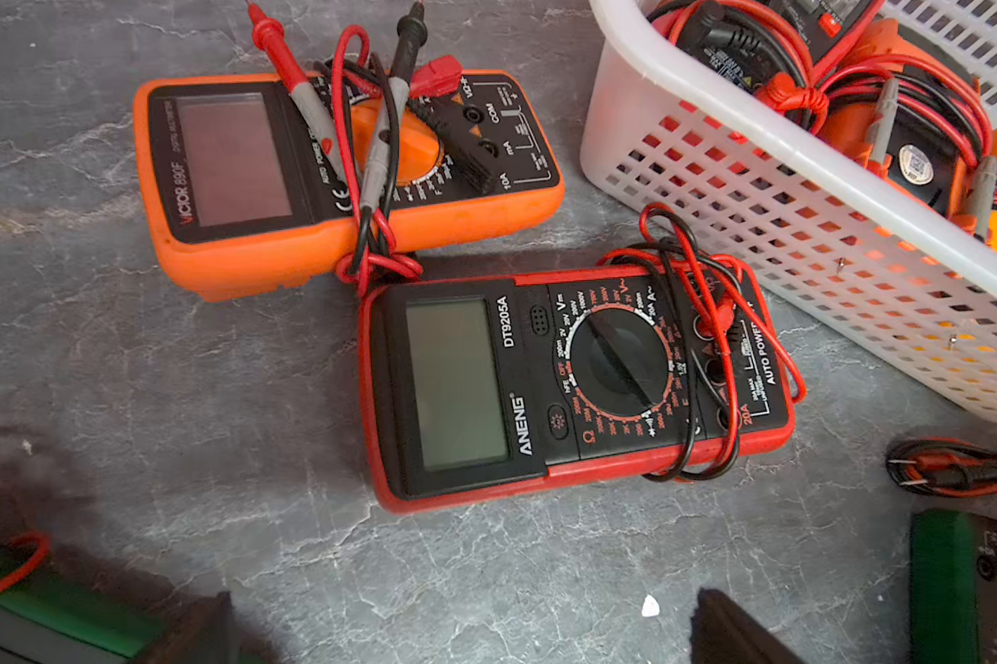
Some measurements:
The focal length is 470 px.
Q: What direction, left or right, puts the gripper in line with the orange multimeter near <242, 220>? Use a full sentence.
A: The orange multimeter near <242, 220> is positioned to the gripper's left.
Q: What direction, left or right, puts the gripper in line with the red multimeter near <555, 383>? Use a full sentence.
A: The red multimeter near <555, 383> is positioned to the gripper's right.
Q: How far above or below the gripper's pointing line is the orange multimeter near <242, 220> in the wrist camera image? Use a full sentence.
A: Seen from the wrist camera, the orange multimeter near <242, 220> sits off the gripper axis vertically, at 2.0 inches up.
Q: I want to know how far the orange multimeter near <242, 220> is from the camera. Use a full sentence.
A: The camera depth at the orange multimeter near <242, 220> is 6.7 inches.
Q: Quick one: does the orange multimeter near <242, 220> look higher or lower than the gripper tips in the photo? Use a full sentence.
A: The orange multimeter near <242, 220> is higher in the photo.
